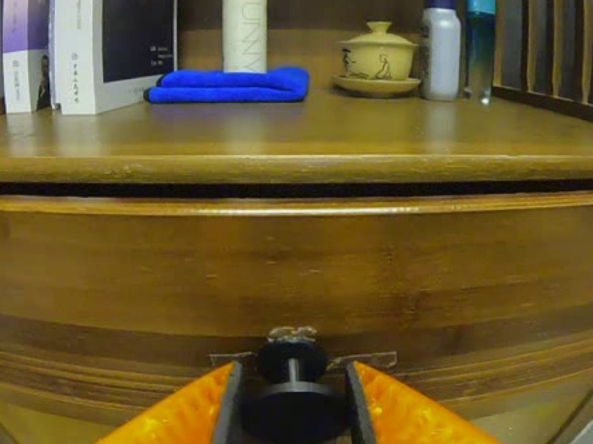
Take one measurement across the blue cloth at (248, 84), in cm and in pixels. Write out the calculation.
True size ~ 13.5 cm
Opposite edges: (155, 86), (308, 83)
Apparent size = sqrt((308 - 155)**2 + (86 - 83)**2) = 153 px
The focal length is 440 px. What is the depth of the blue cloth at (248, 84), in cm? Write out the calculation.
Distance = focal length * true size / apparent size = 440 * 13.5 / 153 = 38.8 cm
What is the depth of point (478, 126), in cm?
26.9
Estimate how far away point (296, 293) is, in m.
0.146
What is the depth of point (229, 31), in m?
0.397
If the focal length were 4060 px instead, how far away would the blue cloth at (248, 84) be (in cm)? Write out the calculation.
Distance = focal length * true size / apparent size = 4060 * 13.5 / 153 = 358.2 cm
